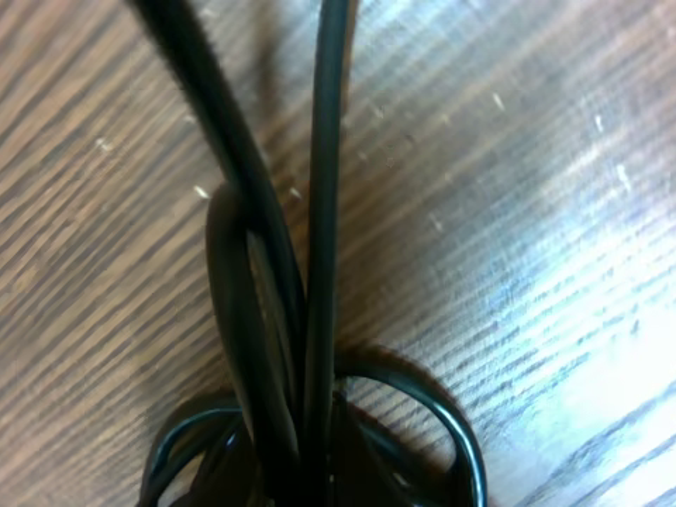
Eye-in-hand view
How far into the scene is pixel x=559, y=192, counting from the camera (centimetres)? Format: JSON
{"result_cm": 8.9}
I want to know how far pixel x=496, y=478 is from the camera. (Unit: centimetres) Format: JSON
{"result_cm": 10.8}
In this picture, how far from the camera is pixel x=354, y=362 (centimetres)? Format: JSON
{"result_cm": 10.1}
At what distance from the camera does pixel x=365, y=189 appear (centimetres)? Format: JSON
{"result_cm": 9.1}
